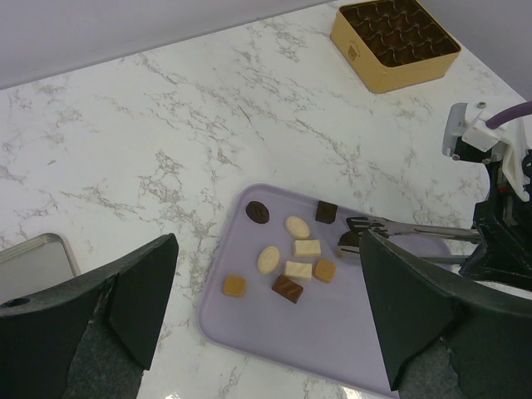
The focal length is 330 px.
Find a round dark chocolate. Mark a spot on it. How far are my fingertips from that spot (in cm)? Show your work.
Where the fingertips would meet: pixel (267, 241), depth ≈ 14.9 cm
Round dark chocolate: pixel (258, 212), depth ≈ 44.6 cm
Ahead = object depth - fingertip depth = 44.6 - 14.9 = 29.7 cm
Right of the fingertips ≈ -1.6 cm
Down from the fingertips ≈ -0.2 cm
Total distance = √(ahead² + right² + down²) = √(29.7² + (-1.6)² + (-0.2)²) = 29.7 cm
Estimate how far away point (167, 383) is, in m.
0.35
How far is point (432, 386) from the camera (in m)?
0.08
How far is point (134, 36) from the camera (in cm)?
58.6
